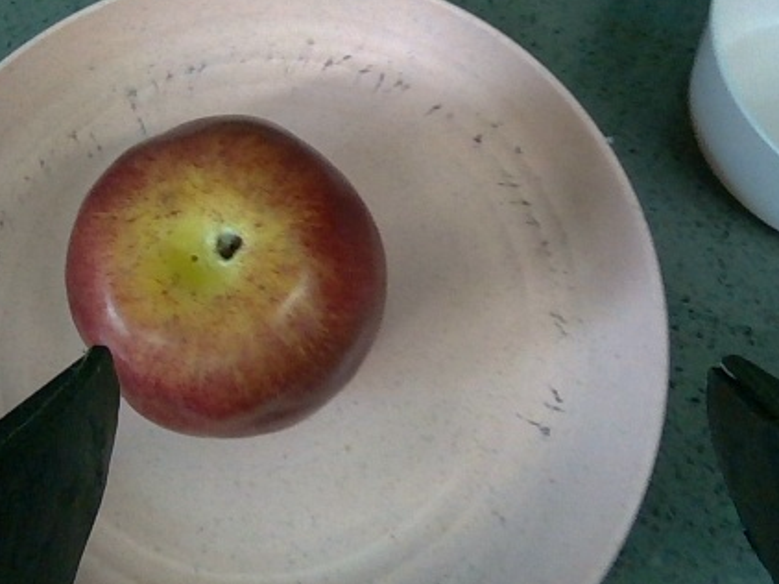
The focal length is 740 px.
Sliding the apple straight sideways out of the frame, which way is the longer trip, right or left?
Right
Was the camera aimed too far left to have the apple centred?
No
